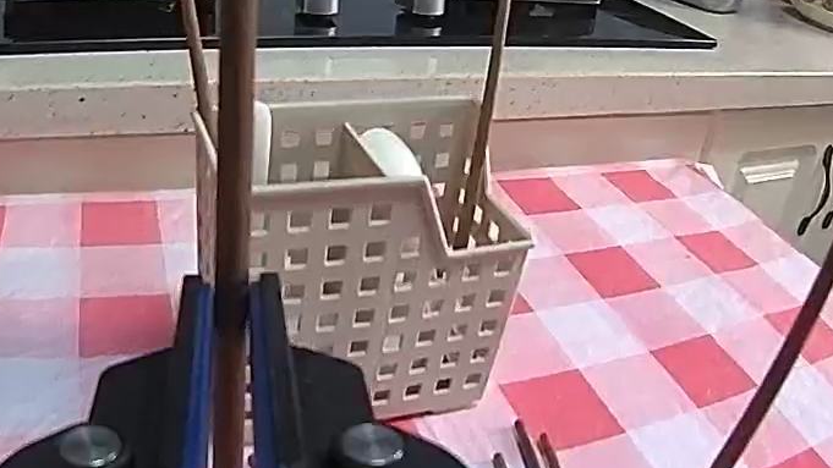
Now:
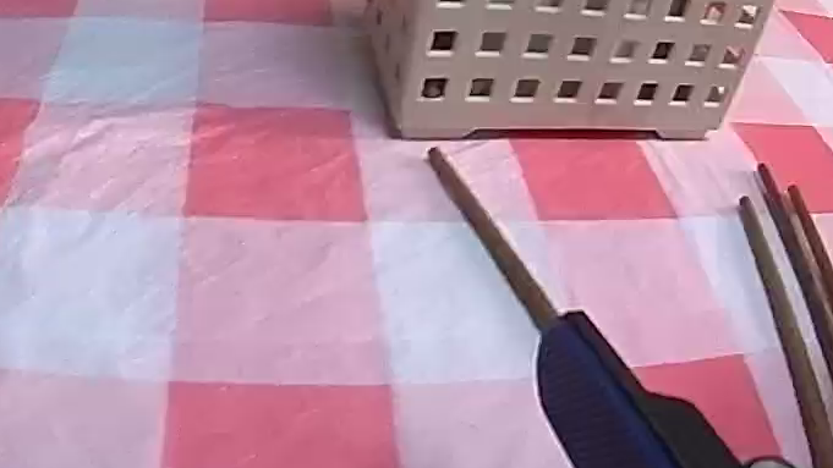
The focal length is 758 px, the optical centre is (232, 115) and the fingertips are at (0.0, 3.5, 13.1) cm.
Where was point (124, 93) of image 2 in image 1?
[29, 425]
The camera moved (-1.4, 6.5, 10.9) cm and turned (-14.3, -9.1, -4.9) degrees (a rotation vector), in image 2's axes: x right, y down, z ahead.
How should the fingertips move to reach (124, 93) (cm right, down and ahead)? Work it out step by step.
In image 1: (29, 425)
Lens distortion: too large to triangulate
Depth by eye ~ 27.6 cm
Right of the camera = (x - centre x) * depth / focal length = (124 - 232) * 27.6 / 758 = -3.9 cm
Down from the camera = (y - centre y) * depth / focal length = (93 - 115) * 27.6 / 758 = -0.8 cm
From the fingertips = (right, down, depth) - fingertips = (-3.9, -0.8, 27.6) - (0.0, 3.5, 13.1) = (-3.9, -4.3, 14.5) cm
Between the fingers? no
